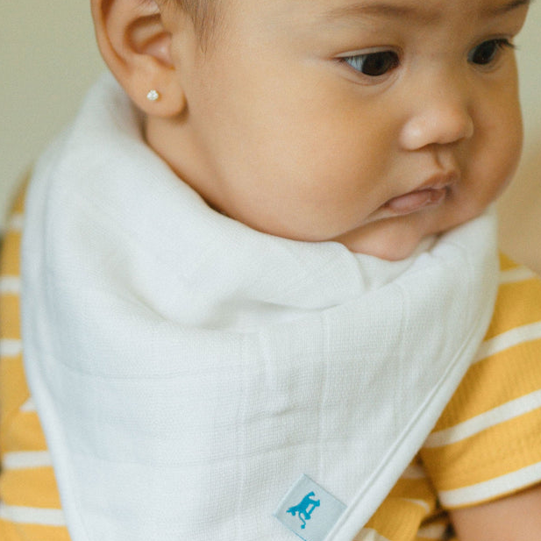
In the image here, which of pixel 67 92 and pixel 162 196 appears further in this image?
pixel 67 92

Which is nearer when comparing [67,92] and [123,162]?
[123,162]

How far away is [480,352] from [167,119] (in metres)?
0.26

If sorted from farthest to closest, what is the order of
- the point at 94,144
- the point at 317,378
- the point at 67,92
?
the point at 67,92 > the point at 94,144 > the point at 317,378

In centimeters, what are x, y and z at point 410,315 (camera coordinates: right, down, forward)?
(8, 3, 67)

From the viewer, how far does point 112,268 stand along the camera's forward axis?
2.34 feet

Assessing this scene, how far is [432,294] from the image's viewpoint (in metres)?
0.67

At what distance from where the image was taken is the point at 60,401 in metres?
0.72

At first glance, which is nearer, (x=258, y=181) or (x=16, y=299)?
(x=258, y=181)

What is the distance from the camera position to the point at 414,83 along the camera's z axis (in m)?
0.65

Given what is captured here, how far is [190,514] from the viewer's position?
635 mm

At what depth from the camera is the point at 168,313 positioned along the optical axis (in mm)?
690

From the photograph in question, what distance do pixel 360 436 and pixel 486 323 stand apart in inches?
4.2

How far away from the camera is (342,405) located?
0.66 metres

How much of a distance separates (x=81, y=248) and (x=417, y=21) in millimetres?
255

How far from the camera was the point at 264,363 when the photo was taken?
643 mm

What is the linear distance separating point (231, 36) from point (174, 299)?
16 cm

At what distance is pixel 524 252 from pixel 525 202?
11cm

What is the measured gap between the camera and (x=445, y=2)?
24.7 inches

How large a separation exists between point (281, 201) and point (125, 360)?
5.2 inches

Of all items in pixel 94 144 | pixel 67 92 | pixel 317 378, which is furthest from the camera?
pixel 67 92

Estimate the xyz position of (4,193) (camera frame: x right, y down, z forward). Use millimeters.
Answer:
(-584, -169, 2521)

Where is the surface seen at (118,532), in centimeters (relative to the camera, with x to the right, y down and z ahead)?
(-9, 15, 66)
